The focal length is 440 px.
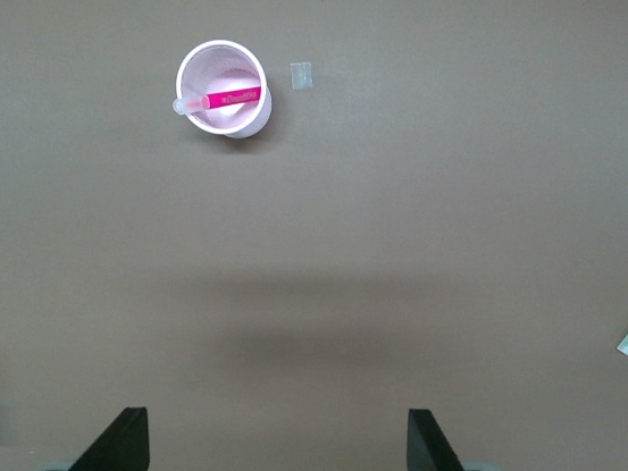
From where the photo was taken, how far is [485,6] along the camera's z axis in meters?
0.52

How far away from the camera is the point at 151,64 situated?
0.53 meters

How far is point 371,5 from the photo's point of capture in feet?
1.70

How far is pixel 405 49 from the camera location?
523 mm

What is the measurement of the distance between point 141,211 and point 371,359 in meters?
0.35

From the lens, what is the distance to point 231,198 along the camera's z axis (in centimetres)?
54.8

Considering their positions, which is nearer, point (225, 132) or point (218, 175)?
point (225, 132)

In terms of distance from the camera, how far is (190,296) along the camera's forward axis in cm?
56.6

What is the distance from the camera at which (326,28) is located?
52.0cm

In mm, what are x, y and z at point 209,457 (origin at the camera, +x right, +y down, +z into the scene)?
(-146, 311, 598)

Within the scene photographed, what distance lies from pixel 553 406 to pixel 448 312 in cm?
20.1

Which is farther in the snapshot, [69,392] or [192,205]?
[69,392]

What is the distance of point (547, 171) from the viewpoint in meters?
0.54

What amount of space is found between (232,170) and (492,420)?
0.48 metres

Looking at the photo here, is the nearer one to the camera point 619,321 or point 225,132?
point 225,132

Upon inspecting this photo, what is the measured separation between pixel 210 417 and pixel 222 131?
38.5 centimetres

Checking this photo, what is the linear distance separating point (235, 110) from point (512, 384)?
1.648ft

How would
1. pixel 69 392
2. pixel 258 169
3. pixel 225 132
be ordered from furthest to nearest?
1. pixel 69 392
2. pixel 258 169
3. pixel 225 132

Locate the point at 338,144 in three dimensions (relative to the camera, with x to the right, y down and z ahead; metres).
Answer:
(0.030, -0.110, 0.539)

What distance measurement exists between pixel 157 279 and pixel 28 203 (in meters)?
0.19

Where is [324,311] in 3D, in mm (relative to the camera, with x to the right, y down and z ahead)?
(13, 99, 568)

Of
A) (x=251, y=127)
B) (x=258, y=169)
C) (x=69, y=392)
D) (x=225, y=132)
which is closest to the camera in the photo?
(x=225, y=132)

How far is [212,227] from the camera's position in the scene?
553mm
